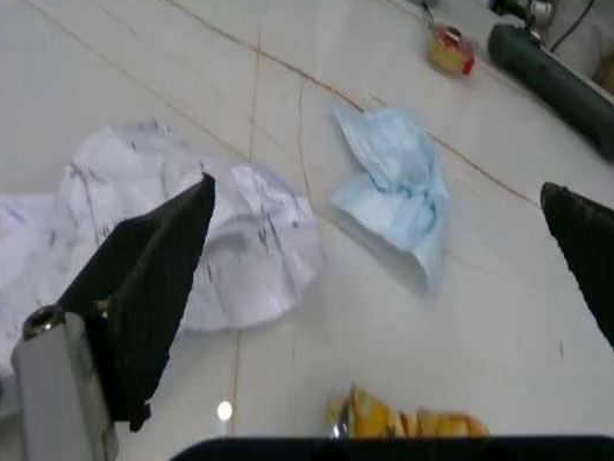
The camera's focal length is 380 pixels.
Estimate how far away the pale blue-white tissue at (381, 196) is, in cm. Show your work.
Actual size ~ 8.8 cm
Opposite edges: (335, 194), (448, 199)
Size in pixels = sqrt((448 - 335)**2 + (199 - 194)**2) = 113 px
Depth = focal length * actual size / size in pixels = 380 * 8.8 / 113 = 29.6 cm
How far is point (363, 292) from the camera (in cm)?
23.3
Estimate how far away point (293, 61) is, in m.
0.37
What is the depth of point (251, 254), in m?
0.21
